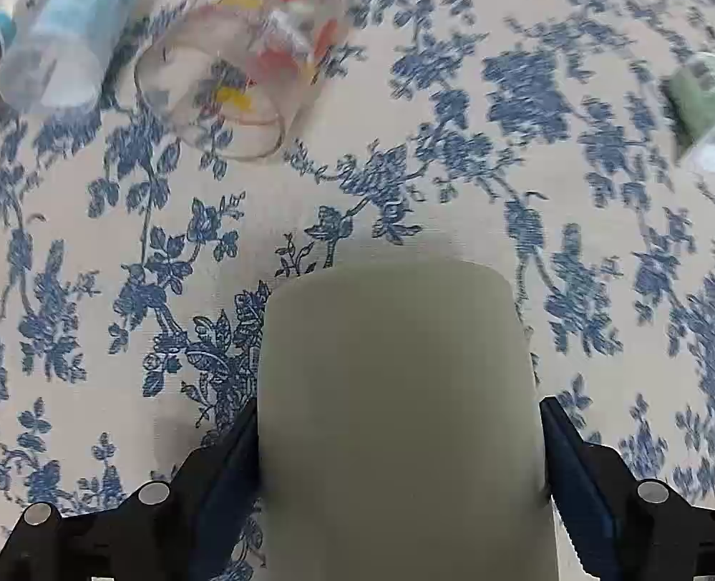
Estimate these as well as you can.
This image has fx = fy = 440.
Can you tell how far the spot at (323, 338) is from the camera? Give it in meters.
0.10

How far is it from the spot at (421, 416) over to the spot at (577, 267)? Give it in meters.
0.13

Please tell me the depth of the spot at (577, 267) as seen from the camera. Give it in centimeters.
18

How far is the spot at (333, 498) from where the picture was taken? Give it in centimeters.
9

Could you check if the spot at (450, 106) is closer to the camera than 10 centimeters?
No.

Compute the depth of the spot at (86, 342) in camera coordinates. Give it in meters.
0.16

